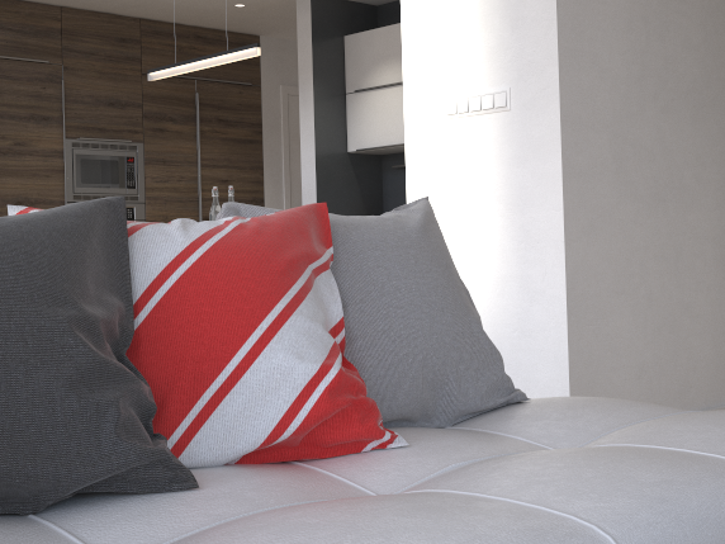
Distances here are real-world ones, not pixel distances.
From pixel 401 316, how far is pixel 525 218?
6.38 ft

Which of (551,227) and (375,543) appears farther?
(551,227)

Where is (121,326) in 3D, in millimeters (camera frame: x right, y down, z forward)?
(-337, 76, 1625)

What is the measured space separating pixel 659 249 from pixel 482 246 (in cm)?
68

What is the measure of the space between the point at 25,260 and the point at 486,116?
8.64 ft

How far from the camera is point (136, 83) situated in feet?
26.7

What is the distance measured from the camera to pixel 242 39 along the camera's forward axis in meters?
8.76

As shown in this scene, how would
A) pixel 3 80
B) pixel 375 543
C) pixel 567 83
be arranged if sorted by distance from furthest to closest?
pixel 3 80 > pixel 567 83 > pixel 375 543

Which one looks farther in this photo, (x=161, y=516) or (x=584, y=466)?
(x=584, y=466)

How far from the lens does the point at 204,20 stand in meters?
8.30

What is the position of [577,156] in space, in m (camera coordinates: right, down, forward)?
(0.73, -0.39, 3.77)

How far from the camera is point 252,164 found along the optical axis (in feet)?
28.9

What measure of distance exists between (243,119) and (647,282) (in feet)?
17.2

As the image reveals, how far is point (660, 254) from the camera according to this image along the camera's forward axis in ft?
13.5

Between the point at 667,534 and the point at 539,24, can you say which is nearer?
the point at 667,534

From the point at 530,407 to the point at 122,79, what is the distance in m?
6.51

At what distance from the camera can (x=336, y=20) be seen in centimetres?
762

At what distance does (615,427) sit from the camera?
1.94 metres

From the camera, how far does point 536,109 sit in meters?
3.78

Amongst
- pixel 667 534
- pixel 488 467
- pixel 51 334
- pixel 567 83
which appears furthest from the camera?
pixel 567 83

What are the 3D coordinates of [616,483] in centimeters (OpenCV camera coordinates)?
(33, 28, 144)

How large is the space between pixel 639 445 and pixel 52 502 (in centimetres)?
86

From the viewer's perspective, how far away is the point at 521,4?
382cm
